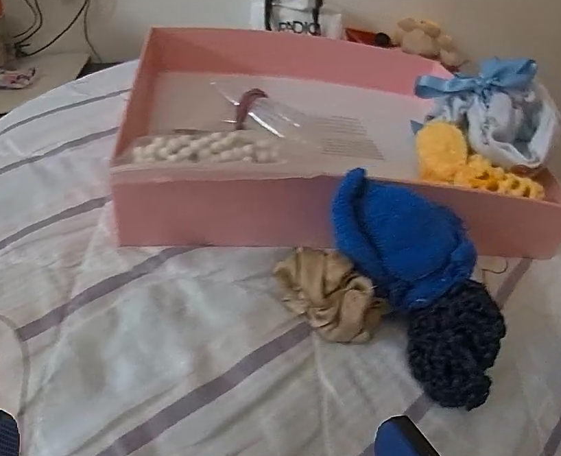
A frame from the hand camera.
- Depth to the point at <424, 79>, please. (in millimeters) Digits only.
= 304
- How far is the point at <24, 57> from the point at <424, 79>, in millimeters? Digits only.
= 1413
- How far is the point at <145, 20> located from the point at <531, 170>, in millimeters? Digits only.
= 1336
- Figure out whether the point at <88, 121> or the point at <145, 20> is nearer the camera.
= point at <88, 121>
- Along the viewing direction, how far away is the point at <531, 170>, in millimeters? Digits only.
= 260
- Measure how far the point at <88, 121> and the point at <98, 319> are from each other. (in millimeters) Digits only.
= 206
